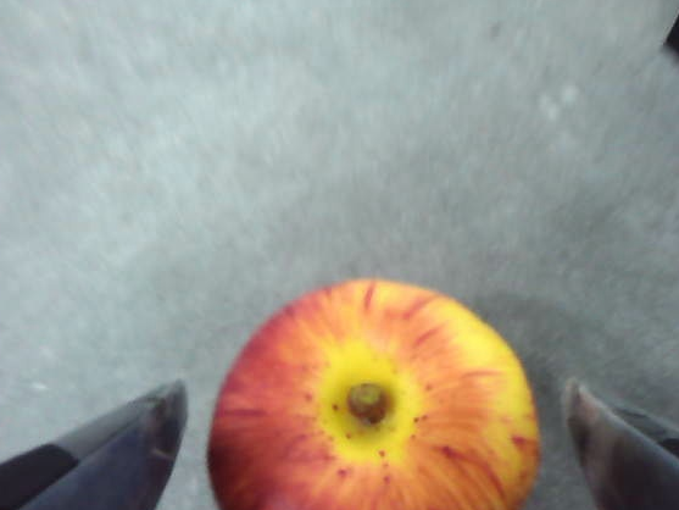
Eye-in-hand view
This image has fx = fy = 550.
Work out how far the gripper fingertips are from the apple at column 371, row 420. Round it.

3 cm.

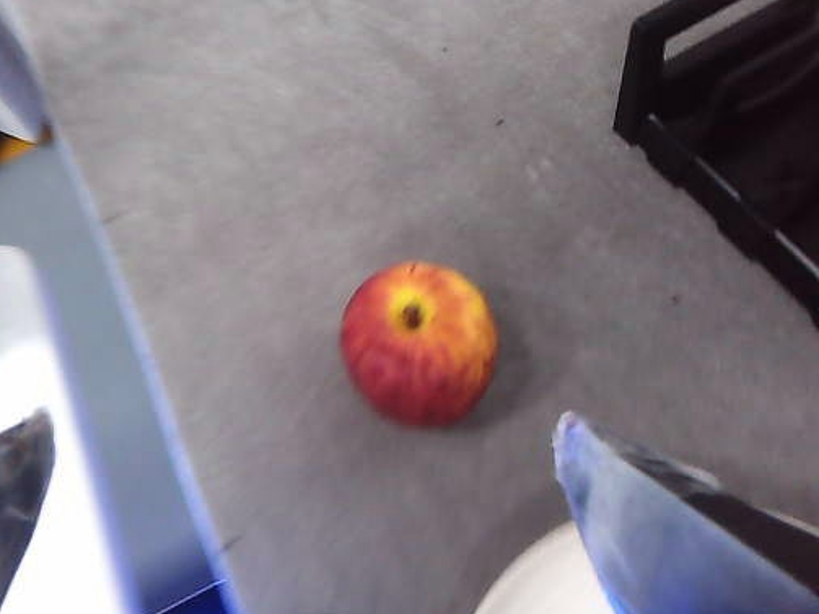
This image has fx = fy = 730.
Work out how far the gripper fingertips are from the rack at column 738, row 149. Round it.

34 cm.

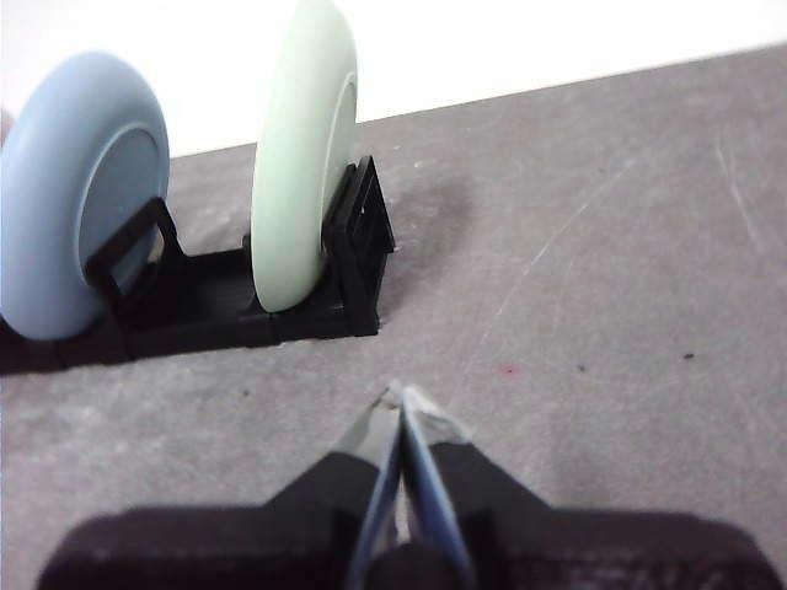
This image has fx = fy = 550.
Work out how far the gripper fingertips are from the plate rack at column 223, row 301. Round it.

32 cm.

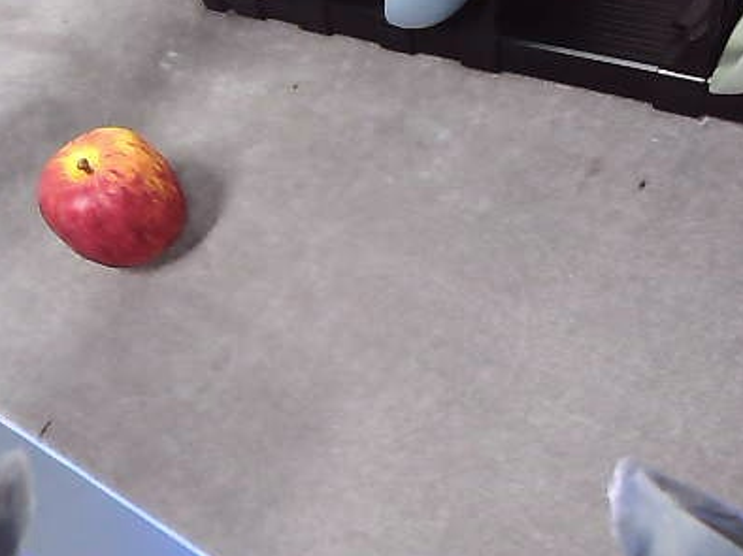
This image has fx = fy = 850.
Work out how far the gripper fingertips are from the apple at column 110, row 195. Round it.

34 cm.

